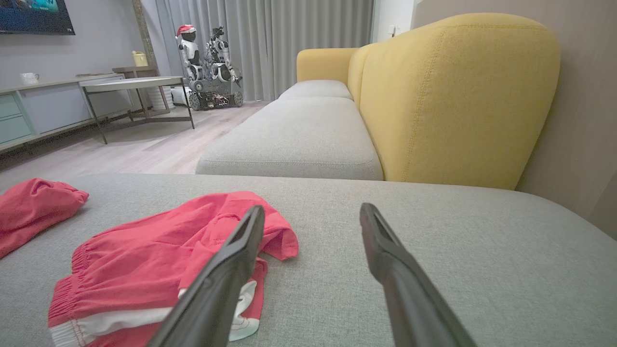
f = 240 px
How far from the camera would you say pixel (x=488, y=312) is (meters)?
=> That's 0.218 meters.
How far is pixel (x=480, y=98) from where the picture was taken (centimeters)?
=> 48.1 centimeters, roughly.
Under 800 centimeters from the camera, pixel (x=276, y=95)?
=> yes
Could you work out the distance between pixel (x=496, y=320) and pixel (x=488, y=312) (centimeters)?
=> Around 0.9 centimeters, point to point.
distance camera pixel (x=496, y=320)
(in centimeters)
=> 21.1 centimeters or so.
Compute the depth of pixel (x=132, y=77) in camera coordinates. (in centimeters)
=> It's 248.6 centimeters away.
